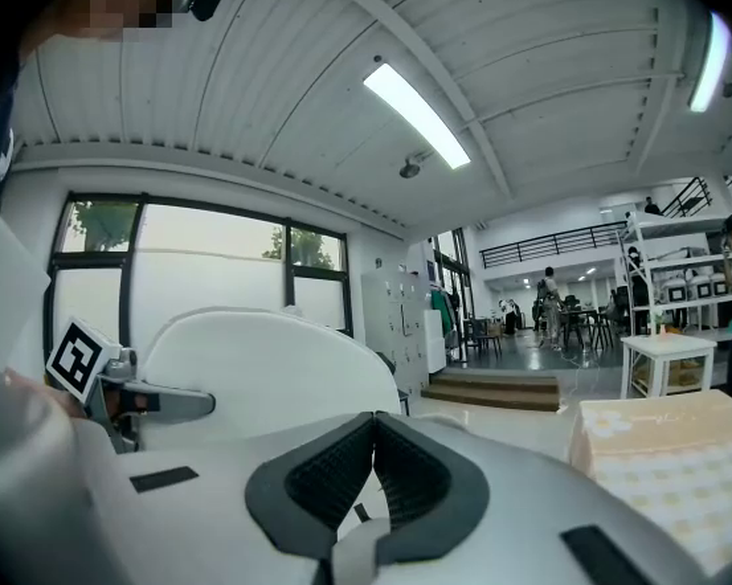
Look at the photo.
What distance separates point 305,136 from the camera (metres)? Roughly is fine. 1.6 m
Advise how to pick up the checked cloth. Pinch a loose edge or fold of the cloth gently and lift it slowly so it doesn't snag.
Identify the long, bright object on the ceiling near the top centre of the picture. It is a ceiling light that is switched on.
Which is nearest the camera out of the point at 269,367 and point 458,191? The point at 269,367
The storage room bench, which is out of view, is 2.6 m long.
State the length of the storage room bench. The storage room bench is 2.6 m long.
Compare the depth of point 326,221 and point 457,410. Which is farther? Point 326,221
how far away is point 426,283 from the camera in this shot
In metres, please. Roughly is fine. 3.1 m
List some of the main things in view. Gripper, white chair, lockers, windows, shelves, small table, checked cloth, ceiling lights
